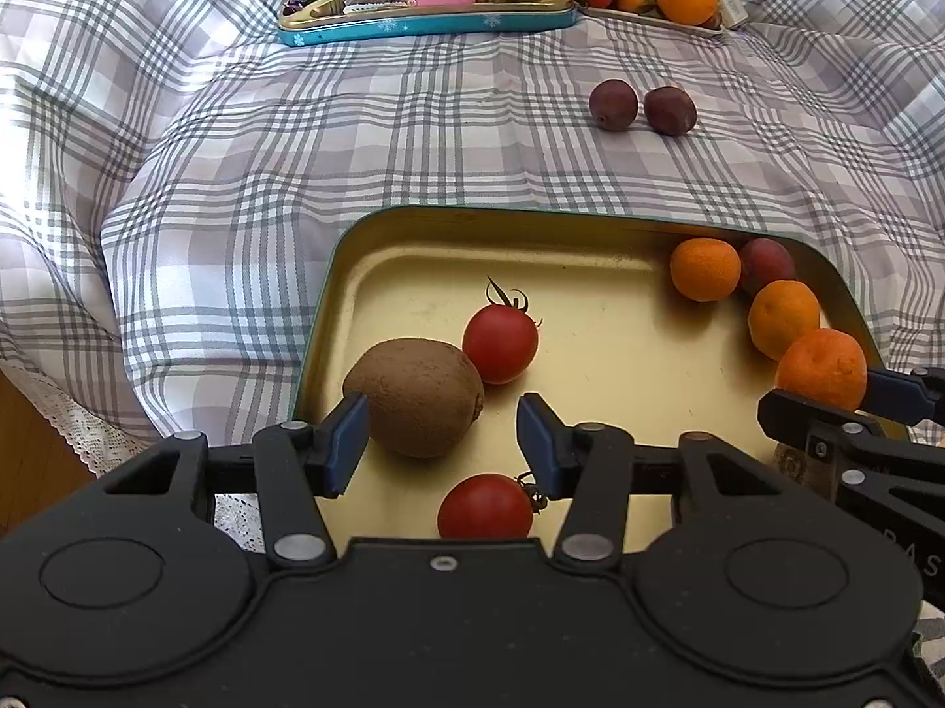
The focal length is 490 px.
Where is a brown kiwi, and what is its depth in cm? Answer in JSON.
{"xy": [425, 393], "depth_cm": 17.6}
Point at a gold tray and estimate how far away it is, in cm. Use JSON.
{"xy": [646, 360], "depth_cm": 23.8}
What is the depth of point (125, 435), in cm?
35.6
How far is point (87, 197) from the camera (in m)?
0.312
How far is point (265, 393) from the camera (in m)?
0.254
